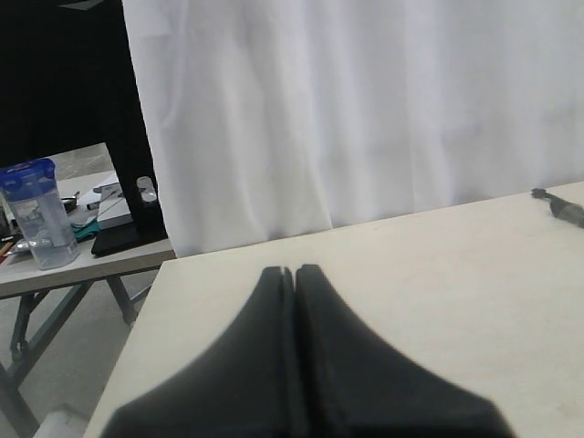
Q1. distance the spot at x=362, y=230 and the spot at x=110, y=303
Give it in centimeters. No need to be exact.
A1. 127 centimetres

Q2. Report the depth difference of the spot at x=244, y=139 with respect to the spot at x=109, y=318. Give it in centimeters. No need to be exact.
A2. -91 centimetres

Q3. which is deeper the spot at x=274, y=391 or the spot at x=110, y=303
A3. the spot at x=110, y=303

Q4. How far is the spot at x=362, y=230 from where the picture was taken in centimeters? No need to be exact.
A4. 71 centimetres

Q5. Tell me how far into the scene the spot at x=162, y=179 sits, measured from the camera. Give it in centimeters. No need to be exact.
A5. 67 centimetres

